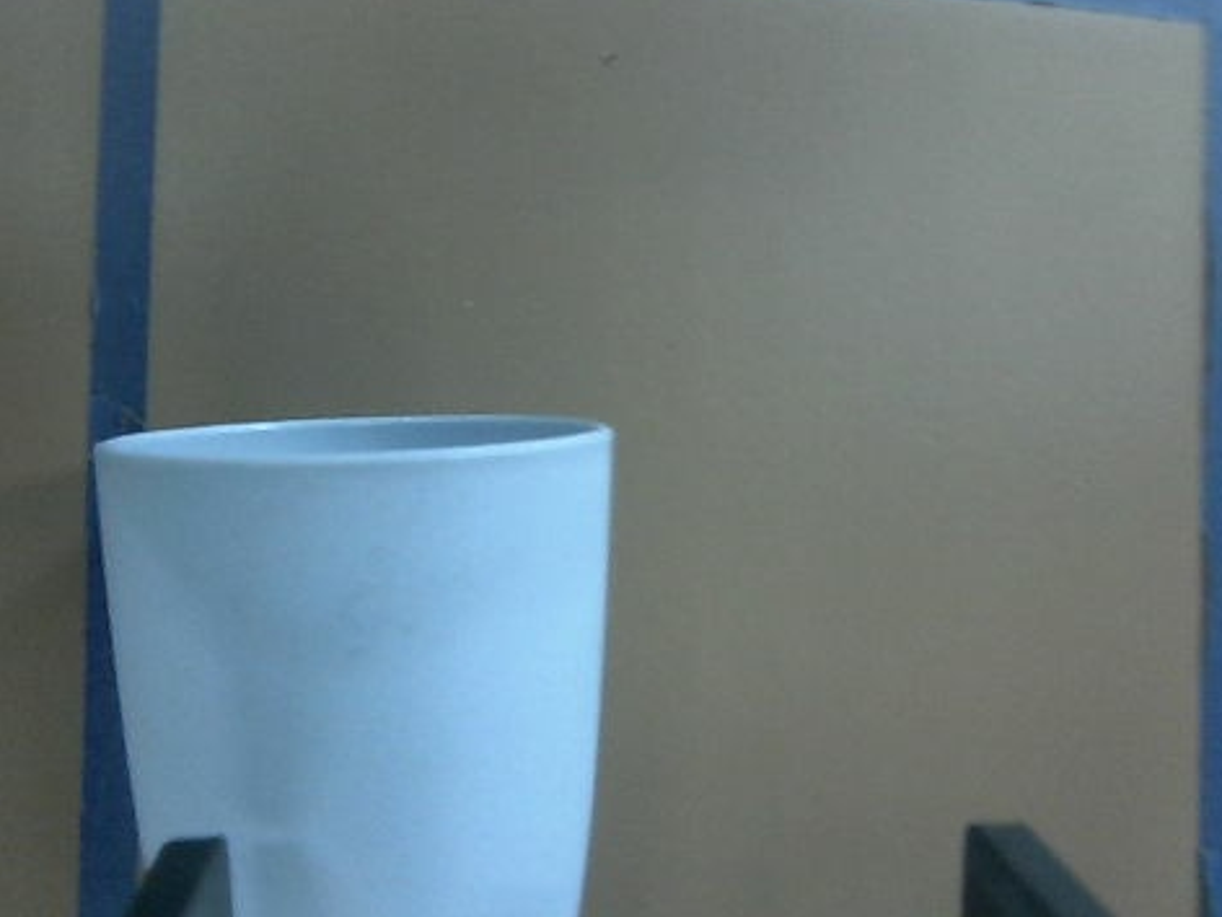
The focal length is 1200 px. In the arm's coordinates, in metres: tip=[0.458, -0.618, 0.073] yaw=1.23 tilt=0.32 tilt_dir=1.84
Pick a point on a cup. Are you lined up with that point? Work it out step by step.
Cup: at (358, 602)
Spot straight below the gripper: (539, 817)
Offset right in the picture ≈ -0.029 m
Offset up in the picture ≈ 0.034 m
Picture right, in the arm's axes = (cos(yaw), sin(yaw)) = (cos(1.23), sin(1.23)) = (0.334, 0.942)
Picture up, in the arm's axes = (-sin(yaw), cos(yaw)) = (-0.942, 0.334)
Move = offset right × picture right + offset up × picture up = -0.029 × (0.334, 0.942) + 0.034 × (-0.942, 0.334) = (-0.042, -0.016) m
Goal = tip + move = (0.458, -0.618) + (-0.042, -0.016) = (0.416, -0.634) m
Length of the move = √((-0.042)² + (-0.016)²) = 0.045 m
Lined up (within 0.02 m)? 0.045 ≥ 0.02, so no
